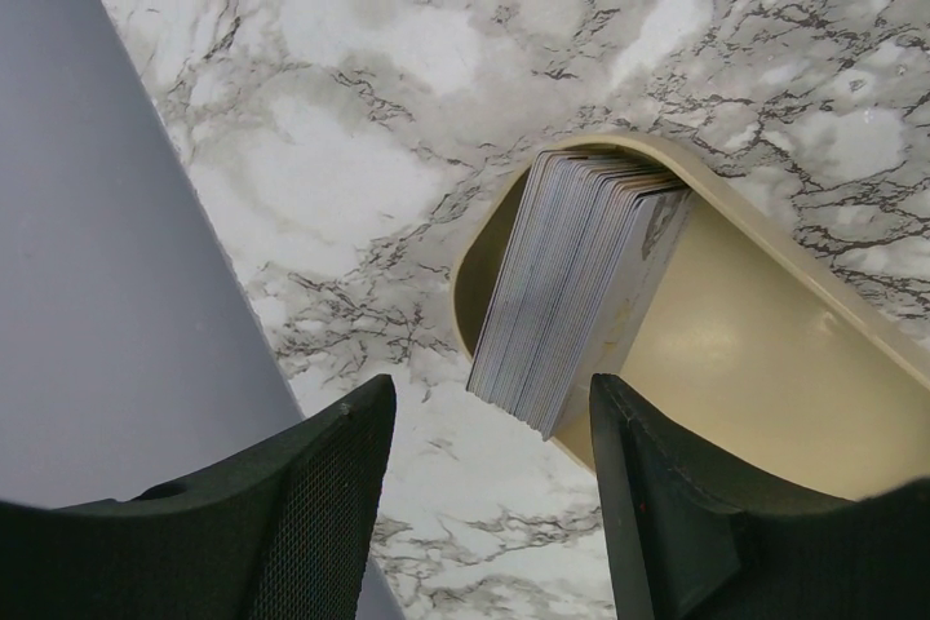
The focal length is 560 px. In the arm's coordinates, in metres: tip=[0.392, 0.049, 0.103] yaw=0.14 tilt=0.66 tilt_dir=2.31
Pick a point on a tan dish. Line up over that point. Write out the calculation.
Tan dish: at (778, 367)
Where the gripper would land: (533, 346)
Error right in the image ~ 0.074 m
Error up in the image ~ -0.020 m
Image right, in the arm's axes = (cos(yaw), sin(yaw)) = (cos(0.14), sin(0.14)) = (0.990, 0.140)
Image up, in the arm's axes = (-sin(yaw), cos(yaw)) = (-0.140, 0.990)
Move = error right * image right + error up * image up = 0.074 * (0.990, 0.140) + (-0.020) * (-0.140, 0.990) = (0.076, -0.009) m
Goal = tip + move = (0.392, 0.049) + (0.076, -0.009) = (0.468, 0.040) m
Distance to move = sqrt(0.076**2 + (-0.009)**2) = 0.077 m
Lined up to begin with (within 0.02 m)? 0.077 >= 0.02, so no
